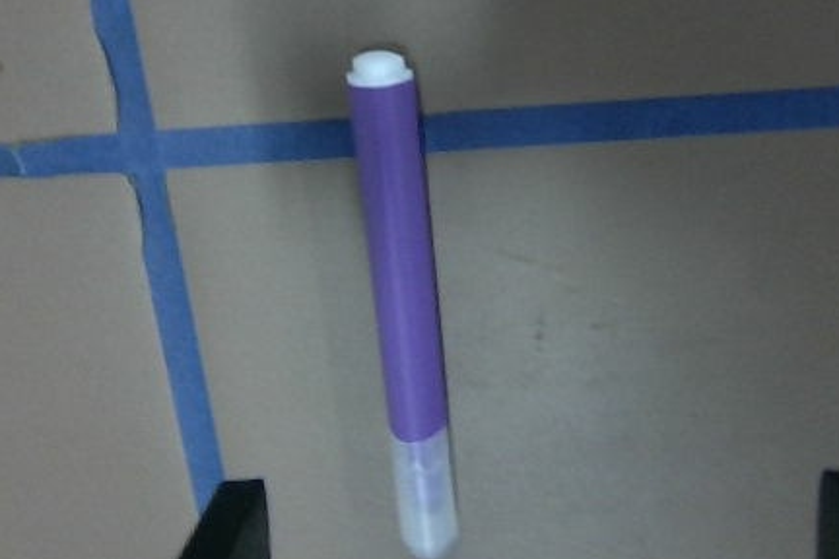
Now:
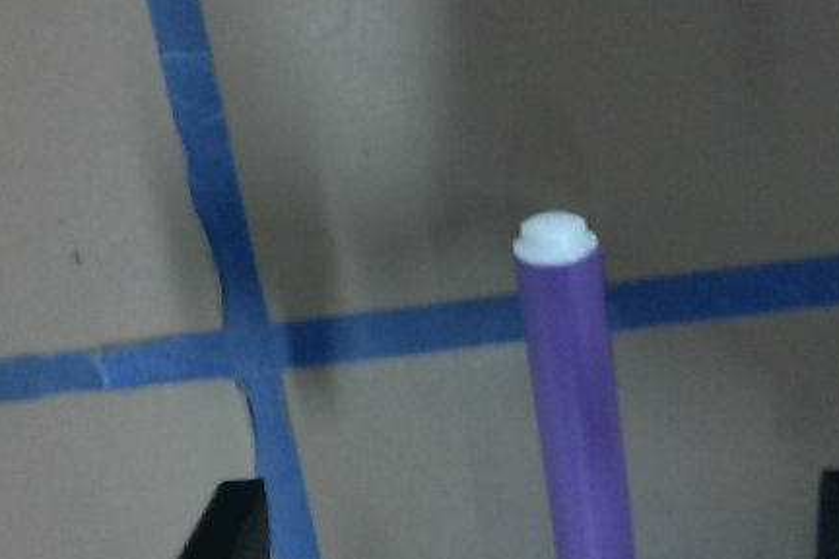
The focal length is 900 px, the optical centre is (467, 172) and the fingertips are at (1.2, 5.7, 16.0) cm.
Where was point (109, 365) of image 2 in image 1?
[25, 157]
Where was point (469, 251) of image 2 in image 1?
[317, 81]
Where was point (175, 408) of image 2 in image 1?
[78, 195]
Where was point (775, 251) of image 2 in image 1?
[557, 95]
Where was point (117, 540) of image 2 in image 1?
[30, 302]
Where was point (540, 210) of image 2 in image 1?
[371, 49]
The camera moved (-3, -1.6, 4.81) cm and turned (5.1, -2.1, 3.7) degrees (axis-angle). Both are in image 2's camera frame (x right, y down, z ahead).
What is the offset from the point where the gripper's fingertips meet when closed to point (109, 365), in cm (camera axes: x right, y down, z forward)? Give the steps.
Match in image 1: (25, 157)
Lens distortion: small
Without the rotation = (25, 157) rotated by (-5.1, 2.1, -3.7) degrees = (66, 264)
Disparity in y = 264 - 365 = -101 px
Pixels from centre = 264 - 172 = 92 px
Depth = (focal length × move down - pixels from centre × move ahead) / disparity = (900 × (-1.6) - 92 × 4.81) / (-101) = (-1440 - 442.52) / (-101) = -1882.52 / (-101) = 18.6 cm
Right of the camera = (x - centre x) × depth / focal length = (109 - 467) × 18.6 / 900 = -7.4 cm
Down from the camera = (y - centre y) × depth / focal length = (365 - 172) × 18.6 / 900 = 4.0 cm
Offset = (right, down, depth) - fingertips = (-7.4, 4.0, 18.6) - (1.2, 5.7, 16.0) = (-8.6, -1.7, 2.6) cm
Would the fingertips close on that exact spot? no
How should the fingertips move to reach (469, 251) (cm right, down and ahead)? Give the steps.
Match in image 1: (317, 81)
Lens distortion: small
Without the rotation = (317, 81) rotated by (-5.1, 2.1, -3.7) degrees = (348, 170)
Disparity in x = 348 - 469 = -121 px
Pixels from centre = 348 - 467 = -119 px
Depth = (focal length × move right - pixels from centre × move ahead) / disparity = (900 × (-3) - (-119) × 4.81) / (-121) = (-2700 - (-572.39)) / (-121) = -2127.61 / (-121) = 17.6 cm
Right of the camera = (x - centre x) × depth / focal length = (469 - 467) × 17.6 / 900 = 0.0 cm
Down from the camera = (y - centre y) × depth / focal length = (251 - 172) × 17.6 / 900 = 1.5 cm
Offset = (right, down, depth) - fingertips = (0.0, 1.5, 17.6) - (1.2, 5.7, 16.0) = (-1.2, -4.2, 1.6) cm
Would the fingertips close on that exact spot? no
